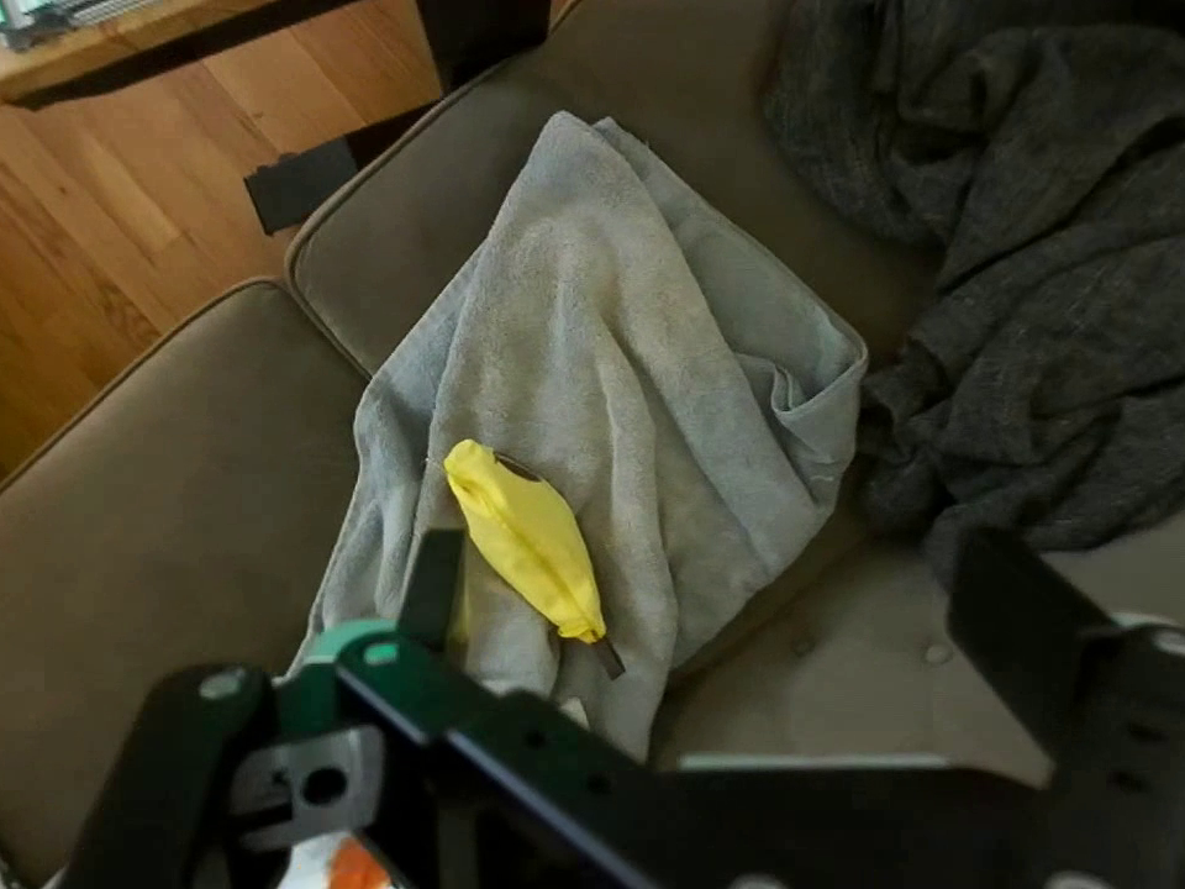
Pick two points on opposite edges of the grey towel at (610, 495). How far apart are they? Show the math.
Actual size: about 38.4 cm
Edges: (397, 349), (752, 593)
Apparent size = sqrt((752 - 397)^2 + (593 - 349)^2) = 431 px
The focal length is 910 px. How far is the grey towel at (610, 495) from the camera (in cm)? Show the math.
Distance = focal length * actual size / apparent size = 910 * 38.4 / 431 = 81.1 cm
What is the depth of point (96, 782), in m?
0.836
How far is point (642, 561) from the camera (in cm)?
77.8
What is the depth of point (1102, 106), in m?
0.683
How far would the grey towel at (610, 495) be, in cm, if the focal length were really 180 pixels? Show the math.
Distance = focal length * actual size / apparent size = 180 * 38.4 / 431 = 16.0 cm
